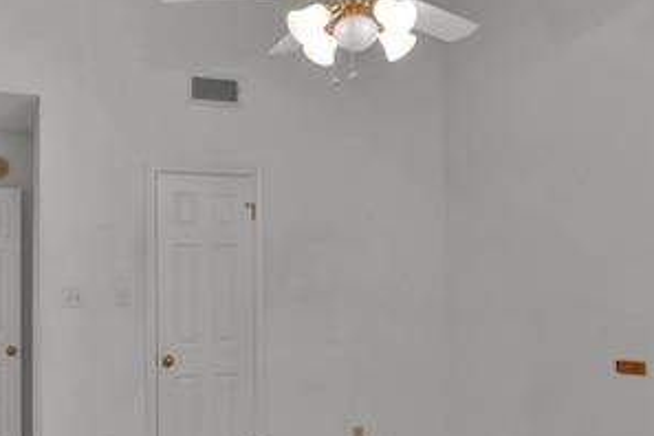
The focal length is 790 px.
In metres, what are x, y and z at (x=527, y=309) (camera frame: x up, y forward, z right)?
(-0.52, 4.47, 1.12)

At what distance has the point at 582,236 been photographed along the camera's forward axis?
416 cm

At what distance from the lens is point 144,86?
4.30 meters

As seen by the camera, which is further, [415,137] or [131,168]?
[415,137]

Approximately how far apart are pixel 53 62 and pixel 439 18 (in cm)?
222

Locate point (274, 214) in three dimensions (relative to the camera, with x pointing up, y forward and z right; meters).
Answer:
(0.01, 4.60, -0.32)

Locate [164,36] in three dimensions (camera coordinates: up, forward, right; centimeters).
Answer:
(99, 437, -90)

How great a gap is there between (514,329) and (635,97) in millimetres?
1416

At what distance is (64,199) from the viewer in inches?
161

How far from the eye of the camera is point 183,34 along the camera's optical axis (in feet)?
14.5

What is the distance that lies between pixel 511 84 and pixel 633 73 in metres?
0.82

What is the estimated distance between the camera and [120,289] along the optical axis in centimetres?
419

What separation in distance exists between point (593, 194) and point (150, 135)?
2.35 meters

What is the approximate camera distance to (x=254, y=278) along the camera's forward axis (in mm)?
4549

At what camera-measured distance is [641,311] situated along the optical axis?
3.83 metres

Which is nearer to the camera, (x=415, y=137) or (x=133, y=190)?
(x=133, y=190)

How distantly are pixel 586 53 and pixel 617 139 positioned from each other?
50 centimetres

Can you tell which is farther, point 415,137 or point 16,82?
point 415,137

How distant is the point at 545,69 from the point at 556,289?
119 centimetres

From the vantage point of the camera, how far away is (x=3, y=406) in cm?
481

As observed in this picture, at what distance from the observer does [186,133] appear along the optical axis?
4.40 metres
